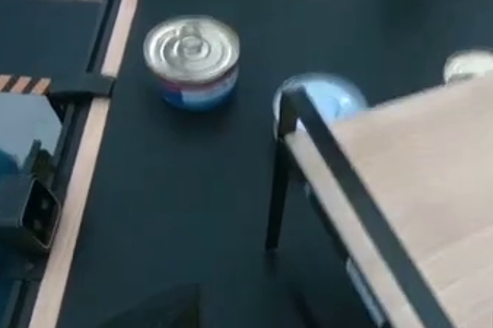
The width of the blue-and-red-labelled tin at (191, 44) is 3.1 inches.
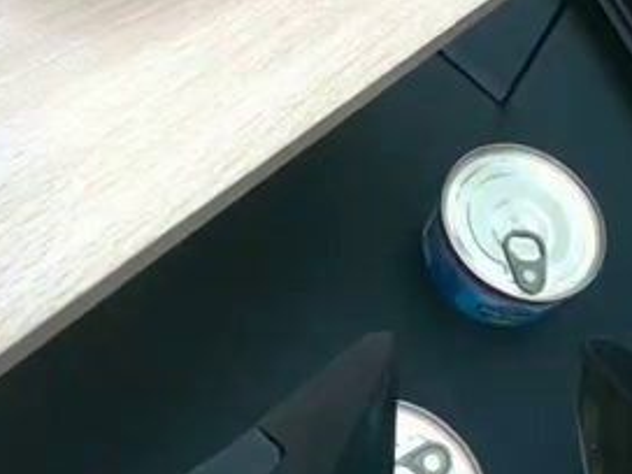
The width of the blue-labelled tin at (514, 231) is 3.5 inches.
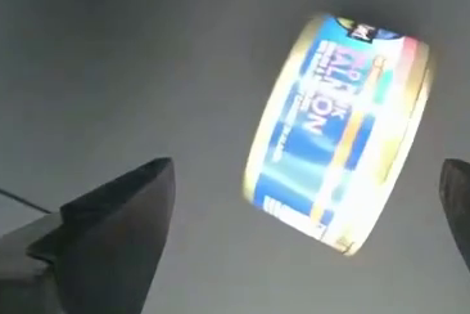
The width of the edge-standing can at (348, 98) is 1.8 inches.
